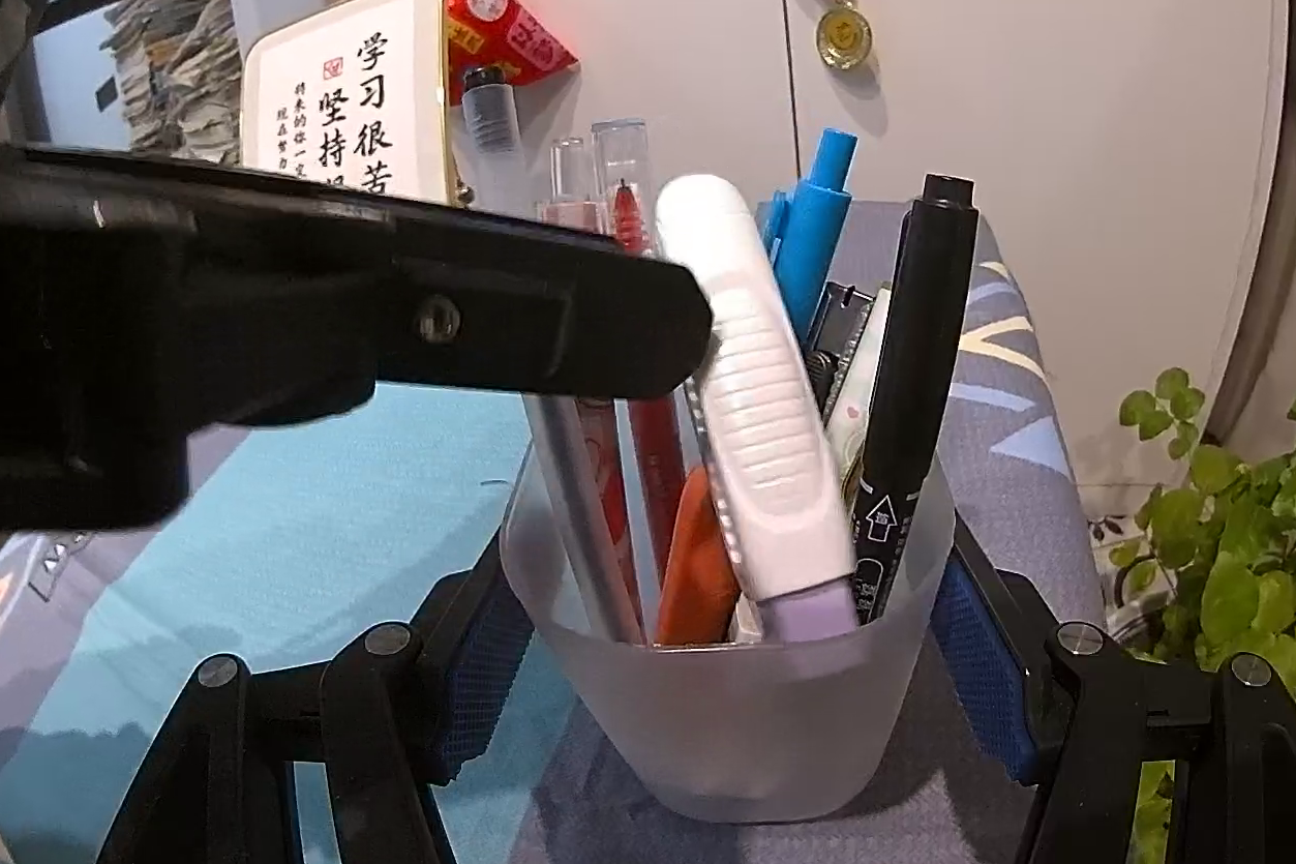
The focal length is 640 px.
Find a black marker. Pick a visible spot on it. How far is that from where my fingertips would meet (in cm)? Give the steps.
Where the fingertips would meet: at (740, 520), depth ≈ 12.9 cm
Black marker: at (917, 363), depth ≈ 8.9 cm
Ahead = object depth - fingertip depth = 8.9 - 12.9 = -4.0 cm
Right of the fingertips ≈ 2.5 cm
Down from the fingertips ≈ -3.4 cm
Distance = √(ahead² + right² + down²) = √((-4.0)² + 2.5² + (-3.4)²) = 5.8 cm
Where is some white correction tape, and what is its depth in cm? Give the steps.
Pixel: (757, 384)
Opposite edges: (699, 420), (813, 394)
Size in pixels = √((813 - 699)² + (420 - 394)²) = 117 px
True size ≈ 1.6 cm
Depth = focal length × true size / size in pixels = 640 × 1.6 / 117 = 8.8 cm
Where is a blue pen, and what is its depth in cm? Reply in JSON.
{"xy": [814, 218], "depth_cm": 10.7}
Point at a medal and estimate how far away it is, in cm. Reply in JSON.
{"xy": [842, 37], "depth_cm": 54.1}
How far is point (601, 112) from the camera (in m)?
0.653
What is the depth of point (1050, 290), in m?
0.635
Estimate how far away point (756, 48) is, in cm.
58.2
